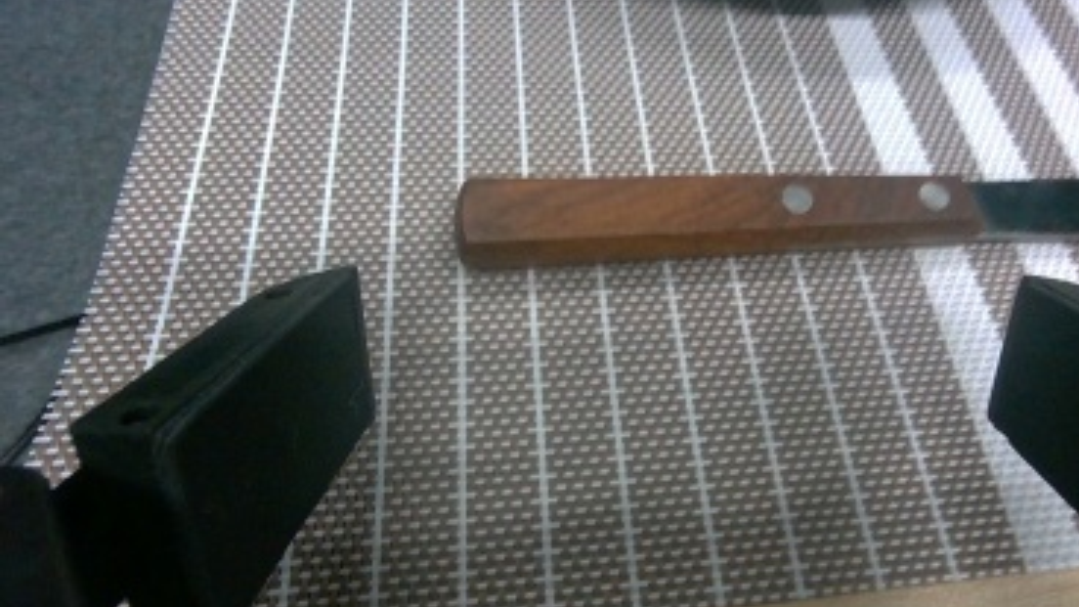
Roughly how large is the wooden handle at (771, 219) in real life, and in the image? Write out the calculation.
True size ≈ 10.1 cm
Edges: (458, 223), (980, 217)
Size in the image = sqrt((980 - 458)^2 + (223 - 217)^2) = 522 px
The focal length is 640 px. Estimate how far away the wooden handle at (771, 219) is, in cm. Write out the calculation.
Distance = focal length * true size / size in the image = 640 * 10.1 / 522 = 12.4 cm
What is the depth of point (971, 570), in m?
0.10
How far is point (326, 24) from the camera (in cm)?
14.6
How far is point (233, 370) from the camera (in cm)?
6.0
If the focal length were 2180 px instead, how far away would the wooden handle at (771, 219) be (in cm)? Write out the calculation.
Distance = focal length * true size / size in the image = 2180 * 10.1 / 522 = 42.2 cm
